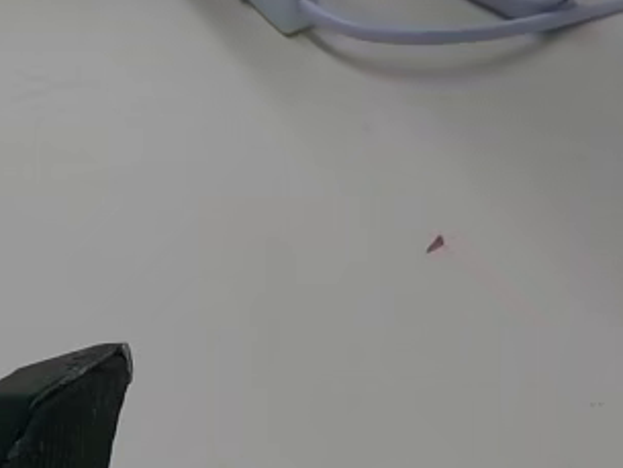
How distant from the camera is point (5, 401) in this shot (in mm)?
76

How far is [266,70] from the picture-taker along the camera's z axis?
254mm

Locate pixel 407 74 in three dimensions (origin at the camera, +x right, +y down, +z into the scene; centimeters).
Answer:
(3.0, -4.9, 25.4)

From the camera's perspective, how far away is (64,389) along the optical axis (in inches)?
3.18

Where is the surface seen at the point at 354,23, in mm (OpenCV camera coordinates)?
(14, -66, 258)

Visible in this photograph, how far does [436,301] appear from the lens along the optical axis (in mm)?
202

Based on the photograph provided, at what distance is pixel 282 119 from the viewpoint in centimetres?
24.1

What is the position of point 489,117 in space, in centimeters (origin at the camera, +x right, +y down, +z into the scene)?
(5.3, -3.4, 24.3)

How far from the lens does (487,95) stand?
0.250m

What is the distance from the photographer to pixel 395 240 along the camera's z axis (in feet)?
0.700

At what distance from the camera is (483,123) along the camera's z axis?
0.794 feet

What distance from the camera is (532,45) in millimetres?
264

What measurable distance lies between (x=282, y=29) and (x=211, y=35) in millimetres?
23
